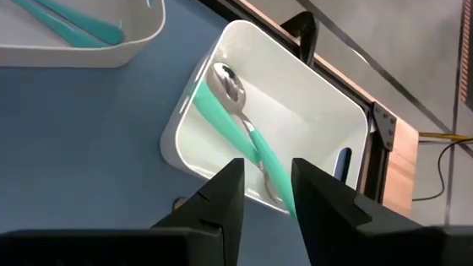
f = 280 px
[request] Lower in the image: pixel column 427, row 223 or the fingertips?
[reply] Pixel column 427, row 223.
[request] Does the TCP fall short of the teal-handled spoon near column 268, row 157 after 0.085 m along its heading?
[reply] Yes.
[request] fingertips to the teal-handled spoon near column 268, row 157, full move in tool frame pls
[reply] Right by 0.008 m, down by 0.073 m, forward by 0.157 m.
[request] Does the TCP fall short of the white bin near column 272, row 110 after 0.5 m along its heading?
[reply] No.
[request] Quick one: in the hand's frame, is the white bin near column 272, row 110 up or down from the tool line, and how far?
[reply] Down by 0.044 m.
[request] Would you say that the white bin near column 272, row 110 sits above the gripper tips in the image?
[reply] Yes.
